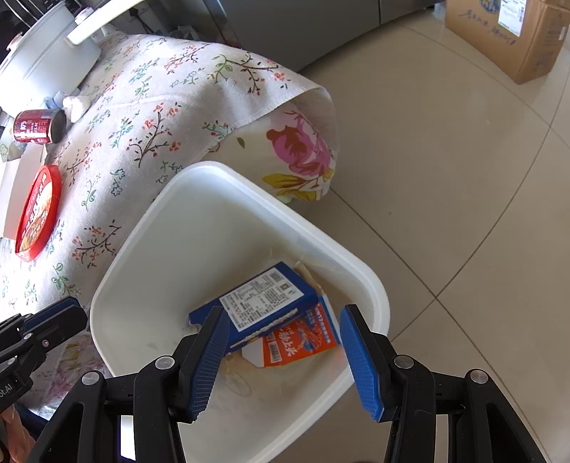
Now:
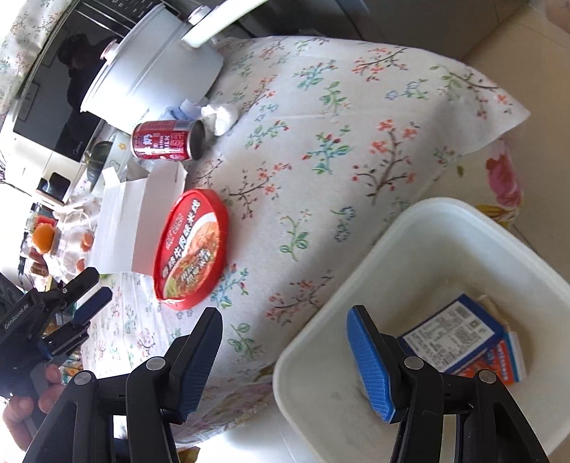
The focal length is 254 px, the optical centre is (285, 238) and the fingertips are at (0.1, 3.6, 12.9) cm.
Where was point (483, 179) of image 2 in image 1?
[269, 149]
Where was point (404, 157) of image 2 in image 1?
[165, 129]
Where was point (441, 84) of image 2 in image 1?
[213, 70]
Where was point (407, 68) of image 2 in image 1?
[197, 61]
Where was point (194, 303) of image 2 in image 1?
[36, 254]
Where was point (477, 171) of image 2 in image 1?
[260, 141]
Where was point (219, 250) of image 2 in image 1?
[50, 209]
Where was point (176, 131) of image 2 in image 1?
[43, 119]
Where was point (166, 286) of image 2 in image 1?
[22, 244]
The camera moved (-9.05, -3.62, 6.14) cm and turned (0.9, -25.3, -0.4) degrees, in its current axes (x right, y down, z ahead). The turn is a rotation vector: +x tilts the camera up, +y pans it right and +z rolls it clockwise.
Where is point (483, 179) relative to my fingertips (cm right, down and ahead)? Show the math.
Match in image 1: (269, 149)
Lens distortion: too large to triangulate
Estimated depth ≈ 16.3 cm
Right of the camera ≈ 16.9 cm
Down from the camera ≈ -5.0 cm
Offset = (right, down, depth) - fingertips = (16.9, -5.0, 16.3) - (0.1, 3.6, 12.9) = (16.8, -8.6, 3.4) cm
If I closed now, would that point be between the fingertips? no
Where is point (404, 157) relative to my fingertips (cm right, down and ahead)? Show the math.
Match in image 1: (165, 129)
Lens distortion: too large to triangulate
Estimated depth ≈ 14.0 cm
Right of the camera ≈ 7.5 cm
Down from the camera ≈ -5.1 cm
Offset = (right, down, depth) - fingertips = (7.5, -5.1, 14.0) - (0.1, 3.6, 12.9) = (7.4, -8.7, 1.1) cm
If I closed now, would that point be between the fingertips? no
